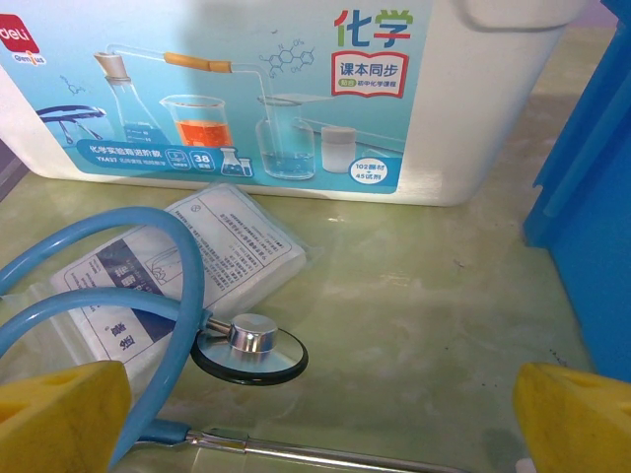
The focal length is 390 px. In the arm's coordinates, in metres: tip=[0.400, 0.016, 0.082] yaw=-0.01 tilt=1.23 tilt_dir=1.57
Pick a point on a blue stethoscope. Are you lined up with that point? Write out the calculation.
Blue stethoscope: pixel (248, 345)
Where the gripper would land if lowered vertically: (323, 434)
Offset right in the picture: about -0.027 m
Offset up in the picture: about 0.025 m
Picture right, in the arm's axes = (cos(yaw), sin(yaw)) = (cos(-0.01), sin(-0.01)) = (1.000, -0.010)
Picture up, in the arm's axes = (-sin(yaw), cos(yaw)) = (0.010, 1.000)
Move = offset right * picture right + offset up * picture up = -0.027 * (1.000, -0.010) + 0.025 * (0.010, 1.000) = (-0.027, 0.025) m
New position = tip + move = (0.400, 0.016) + (-0.027, 0.025) = (0.373, 0.041) m
Distance to move = sqrt((-0.027)^2 + 0.025^2) = 0.037 m
Lined up (within 0.02 m)? 0.037 >= 0.02, so no
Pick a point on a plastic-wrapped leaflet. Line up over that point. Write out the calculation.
Plastic-wrapped leaflet: pixel (235, 248)
Where the gripper would land if lowered vertically: (323, 434)
Offset right in the picture: about -0.040 m
Offset up in the picture: about 0.073 m
Picture right, in the arm's axes = (cos(yaw), sin(yaw)) = (cos(-0.01), sin(-0.01)) = (1.000, -0.010)
Picture up, in the arm's axes = (-sin(yaw), cos(yaw)) = (0.010, 1.000)
Move = offset right * picture right + offset up * picture up = -0.040 * (1.000, -0.010) + 0.073 * (0.010, 1.000) = (-0.039, 0.073) m
New position = tip + move = (0.400, 0.016) + (-0.039, 0.073) = (0.361, 0.089) m
Distance to move = sqrt((-0.039)^2 + 0.073^2) = 0.083 m
Lined up before the move (within 0.02 m)? 0.083 >= 0.02, so no
